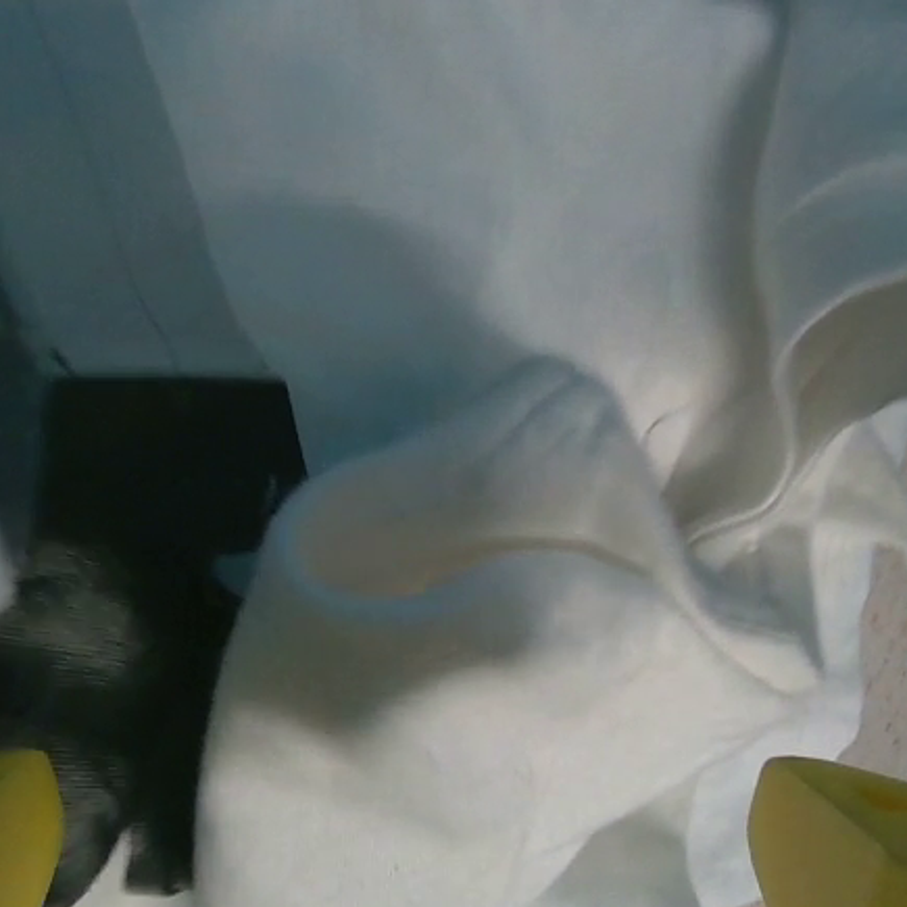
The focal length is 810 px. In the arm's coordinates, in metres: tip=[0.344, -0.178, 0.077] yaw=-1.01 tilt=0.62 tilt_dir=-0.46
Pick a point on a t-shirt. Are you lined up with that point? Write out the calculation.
T-shirt: at (518, 624)
Spot straight below the gripper: (335, 738)
Error right in the image ≈ 0.023 m
Error up in the image ≈ 0.015 m
Image right, in the arm's axes = (cos(yaw), sin(yaw)) = (cos(-1.01), sin(-1.01)) = (0.532, -0.847)
Image up, in the arm's axes = (-sin(yaw), cos(yaw)) = (0.847, 0.532)
Move = error right * image right + error up * image up = 0.023 * (0.532, -0.847) + 0.015 * (0.847, 0.532) = (0.025, -0.012) m
New position = tip + move = (0.344, -0.178) + (0.025, -0.012) = (0.369, -0.190) m
Length of the move = sqrt(0.025^2 + (-0.012)^2) = 0.028 m
Lined up (within 0.02 m)? 0.028 >= 0.02, so no
